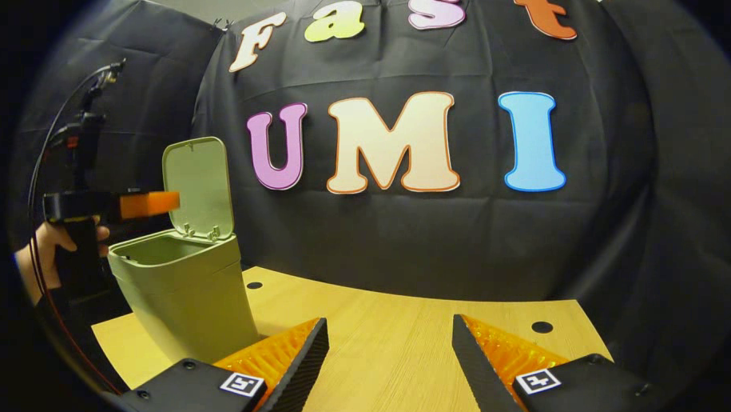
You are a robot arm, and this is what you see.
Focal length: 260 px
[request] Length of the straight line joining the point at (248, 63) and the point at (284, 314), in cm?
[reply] Close to 112.1 cm.
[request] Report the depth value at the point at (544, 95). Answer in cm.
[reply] Looks like 52.1 cm.
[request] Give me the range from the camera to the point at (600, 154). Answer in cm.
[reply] It's 47.3 cm away.
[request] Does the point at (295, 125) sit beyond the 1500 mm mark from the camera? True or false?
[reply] False
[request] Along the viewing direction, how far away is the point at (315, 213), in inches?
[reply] Roughly 32.4 in.
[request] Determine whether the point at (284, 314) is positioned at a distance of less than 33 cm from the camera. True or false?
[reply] False
